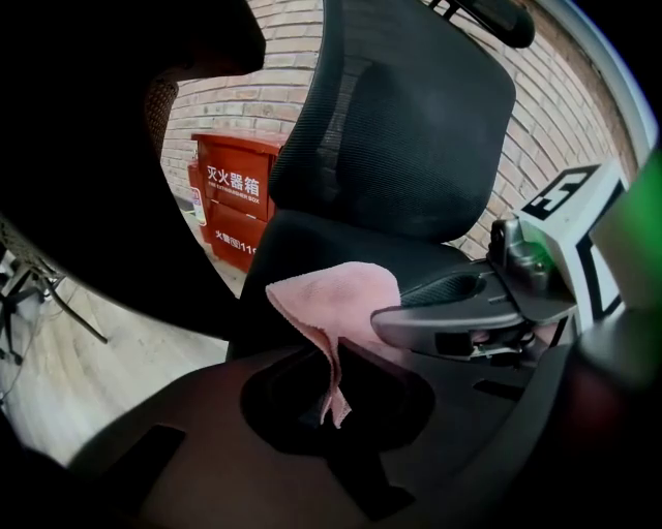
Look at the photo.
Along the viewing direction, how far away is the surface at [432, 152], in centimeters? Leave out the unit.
21.6
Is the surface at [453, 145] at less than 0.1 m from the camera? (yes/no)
no
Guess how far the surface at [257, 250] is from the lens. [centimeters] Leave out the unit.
16.8
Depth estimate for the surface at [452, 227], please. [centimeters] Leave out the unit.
33.4
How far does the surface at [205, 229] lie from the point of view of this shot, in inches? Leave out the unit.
24.9
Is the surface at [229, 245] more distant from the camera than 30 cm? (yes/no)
yes
